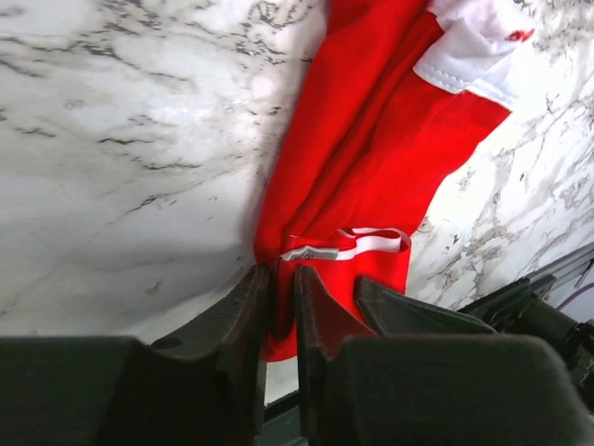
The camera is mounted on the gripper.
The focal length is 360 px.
Would you say the red underwear at (362, 158) lies more than 7 cm from where the camera is?
yes
How far back from pixel (318, 114) is pixel (353, 235) along the optical axis?
3.4 cm
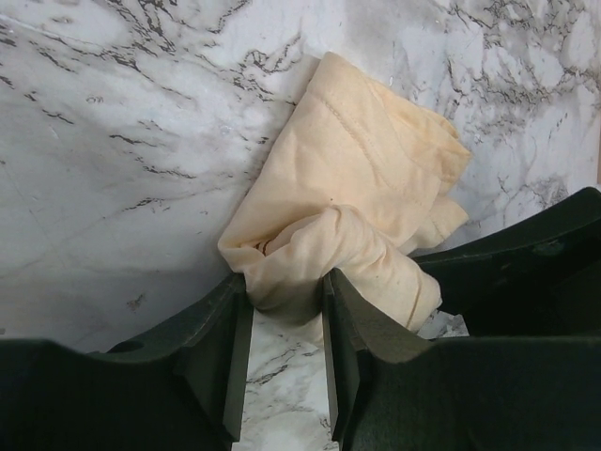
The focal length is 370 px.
Would you say pixel (412, 283) lies more than 8 cm from where the camera is?
yes
How far back from pixel (61, 149) is pixel (145, 256) along the optical axis?
2.2 cm
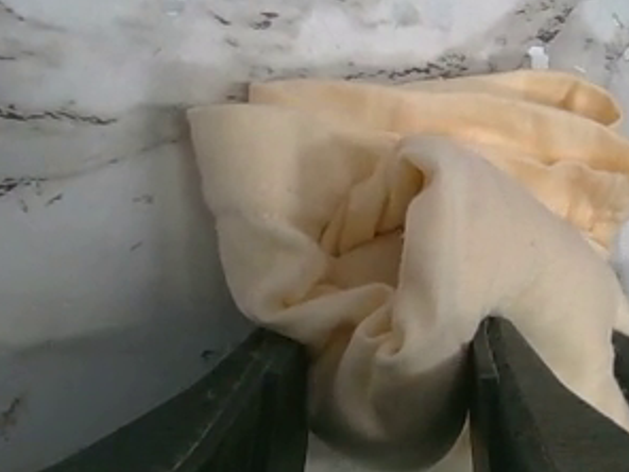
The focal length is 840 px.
Would you say the cloth at (430, 254) lies more than 32 cm from where the camera is?
no
How far back from pixel (525, 285) is pixel (443, 132) along the optical axis?
2.4 cm
